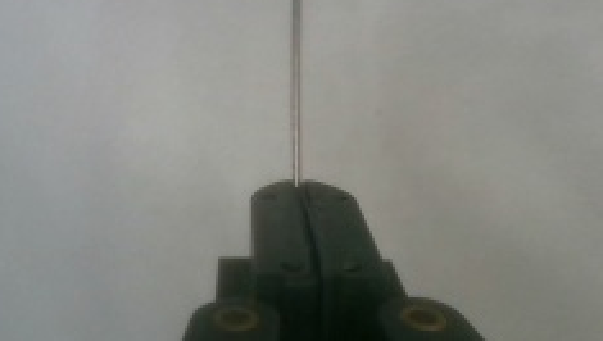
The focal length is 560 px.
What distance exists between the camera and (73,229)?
0.15m

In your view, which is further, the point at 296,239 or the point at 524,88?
the point at 524,88

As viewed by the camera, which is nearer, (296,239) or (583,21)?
(296,239)

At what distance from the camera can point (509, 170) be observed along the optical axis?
15.3 cm

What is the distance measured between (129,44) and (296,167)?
6.0 centimetres

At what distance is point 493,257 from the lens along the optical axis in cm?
15.0

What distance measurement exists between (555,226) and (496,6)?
0.202 feet

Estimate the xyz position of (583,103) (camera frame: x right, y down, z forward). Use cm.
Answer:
(7.4, -1.8, 15.5)

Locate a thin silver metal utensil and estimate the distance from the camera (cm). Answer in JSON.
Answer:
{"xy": [296, 34], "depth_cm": 15.8}

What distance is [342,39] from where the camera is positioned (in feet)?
0.52

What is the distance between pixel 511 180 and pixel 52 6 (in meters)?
0.14

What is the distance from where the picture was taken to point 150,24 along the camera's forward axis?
0.520ft

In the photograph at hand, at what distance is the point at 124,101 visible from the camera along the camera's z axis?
0.16 m

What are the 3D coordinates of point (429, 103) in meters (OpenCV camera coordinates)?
(0.034, -0.018, 0.156)

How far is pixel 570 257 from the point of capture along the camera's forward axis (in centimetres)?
15.0

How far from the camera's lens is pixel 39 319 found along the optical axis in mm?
147
